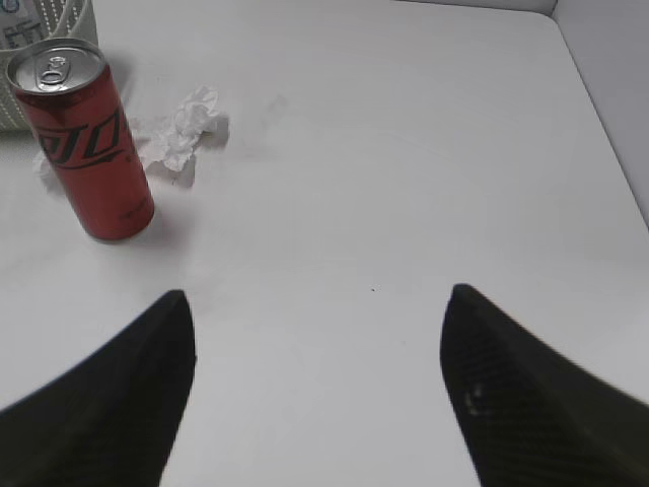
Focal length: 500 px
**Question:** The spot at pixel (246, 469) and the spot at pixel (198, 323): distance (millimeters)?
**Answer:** 102

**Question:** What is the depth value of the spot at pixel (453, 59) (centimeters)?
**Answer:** 57.5

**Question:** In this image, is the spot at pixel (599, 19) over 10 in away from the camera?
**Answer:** Yep.

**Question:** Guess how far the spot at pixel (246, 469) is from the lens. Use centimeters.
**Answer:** 29.1

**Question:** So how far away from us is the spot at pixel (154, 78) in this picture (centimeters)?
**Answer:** 51.5

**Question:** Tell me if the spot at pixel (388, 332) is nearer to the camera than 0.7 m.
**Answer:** Yep.

